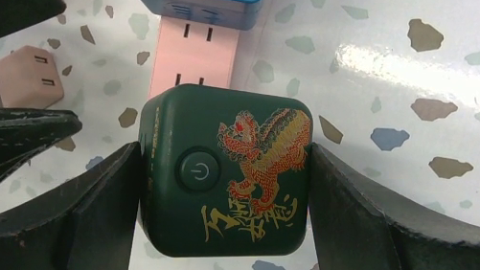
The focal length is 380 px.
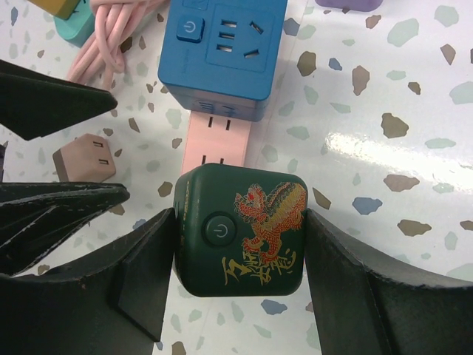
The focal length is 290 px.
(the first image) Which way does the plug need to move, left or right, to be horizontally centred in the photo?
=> right
